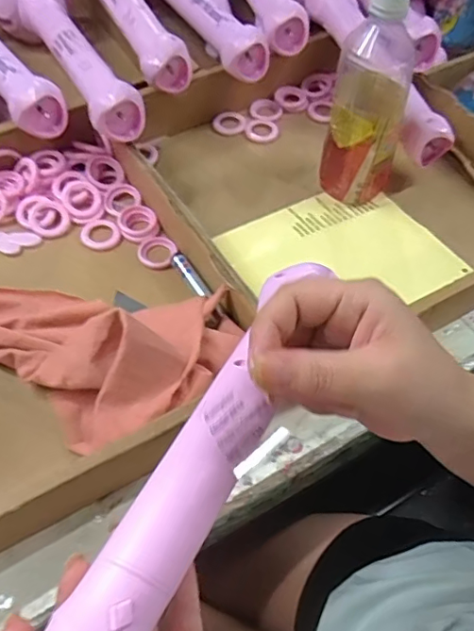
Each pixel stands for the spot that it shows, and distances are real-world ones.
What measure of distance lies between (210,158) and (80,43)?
0.16 metres

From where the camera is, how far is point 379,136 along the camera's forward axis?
0.54m

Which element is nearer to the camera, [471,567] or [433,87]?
[471,567]

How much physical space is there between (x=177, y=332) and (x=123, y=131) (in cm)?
22.1

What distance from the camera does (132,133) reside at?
565 mm

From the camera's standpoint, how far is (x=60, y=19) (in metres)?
0.66

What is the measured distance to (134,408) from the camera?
41.8cm

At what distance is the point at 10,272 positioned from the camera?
1.771ft

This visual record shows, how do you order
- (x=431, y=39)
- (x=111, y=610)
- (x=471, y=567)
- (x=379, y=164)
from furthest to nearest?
1. (x=431, y=39)
2. (x=379, y=164)
3. (x=471, y=567)
4. (x=111, y=610)

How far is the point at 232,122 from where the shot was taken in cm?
67.1

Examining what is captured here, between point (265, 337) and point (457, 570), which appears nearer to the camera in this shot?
point (265, 337)

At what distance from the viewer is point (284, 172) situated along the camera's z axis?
626mm

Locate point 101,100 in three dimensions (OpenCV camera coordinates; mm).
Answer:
(-118, -185, 537)

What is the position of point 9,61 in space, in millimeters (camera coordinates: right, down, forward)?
(-213, -233, 583)

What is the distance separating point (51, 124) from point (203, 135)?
0.553ft

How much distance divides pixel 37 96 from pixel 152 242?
15.9cm

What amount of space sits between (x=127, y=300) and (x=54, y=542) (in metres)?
0.22

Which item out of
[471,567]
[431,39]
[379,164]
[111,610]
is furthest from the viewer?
[431,39]

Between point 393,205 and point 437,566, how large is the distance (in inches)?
14.45

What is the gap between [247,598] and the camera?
599mm

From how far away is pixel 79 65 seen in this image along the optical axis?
582 mm

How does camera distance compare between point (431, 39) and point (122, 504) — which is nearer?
point (122, 504)

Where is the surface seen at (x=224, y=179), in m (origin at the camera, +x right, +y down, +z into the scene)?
(-0.011, -0.140, 0.625)
